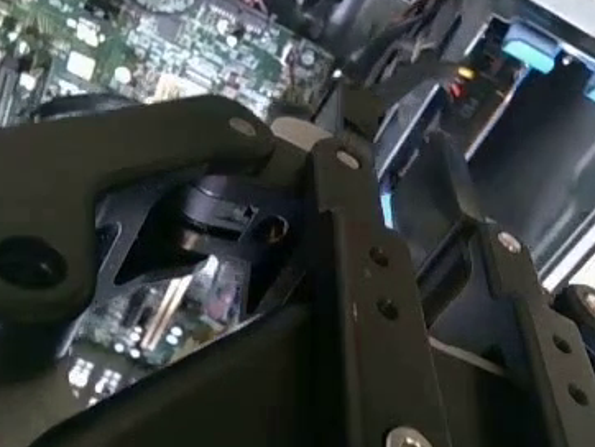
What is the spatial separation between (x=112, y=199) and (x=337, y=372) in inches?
1.50

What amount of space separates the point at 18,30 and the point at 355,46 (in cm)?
18.1

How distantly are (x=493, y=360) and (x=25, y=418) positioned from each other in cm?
6.1

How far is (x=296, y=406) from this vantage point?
74 mm

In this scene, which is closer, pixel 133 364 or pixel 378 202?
pixel 378 202

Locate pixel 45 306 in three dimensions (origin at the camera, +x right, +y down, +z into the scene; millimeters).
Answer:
(-24, 8, 67)

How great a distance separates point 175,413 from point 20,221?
2.7 cm

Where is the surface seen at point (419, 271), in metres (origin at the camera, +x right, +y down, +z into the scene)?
(0.024, 0.009, 0.125)

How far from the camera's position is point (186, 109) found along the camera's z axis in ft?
0.354

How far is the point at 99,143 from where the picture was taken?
0.298 feet

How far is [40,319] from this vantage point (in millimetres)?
67

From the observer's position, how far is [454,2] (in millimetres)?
233

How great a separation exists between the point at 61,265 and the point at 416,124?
167 mm

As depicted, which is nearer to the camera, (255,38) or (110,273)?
(110,273)

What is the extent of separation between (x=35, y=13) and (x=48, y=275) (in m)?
0.323

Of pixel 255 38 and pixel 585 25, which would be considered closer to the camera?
pixel 585 25

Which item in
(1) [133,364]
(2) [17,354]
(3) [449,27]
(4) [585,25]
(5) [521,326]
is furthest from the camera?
(1) [133,364]

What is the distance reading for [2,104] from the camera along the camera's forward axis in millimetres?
373

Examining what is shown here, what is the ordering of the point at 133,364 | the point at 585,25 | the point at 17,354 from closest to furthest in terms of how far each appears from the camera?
the point at 17,354
the point at 585,25
the point at 133,364

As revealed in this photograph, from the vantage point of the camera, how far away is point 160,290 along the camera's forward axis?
1.461 feet

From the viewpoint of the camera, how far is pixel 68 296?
69 millimetres

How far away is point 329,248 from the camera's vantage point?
0.296ft

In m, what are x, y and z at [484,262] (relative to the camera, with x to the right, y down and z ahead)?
(0.033, 0.007, 0.112)
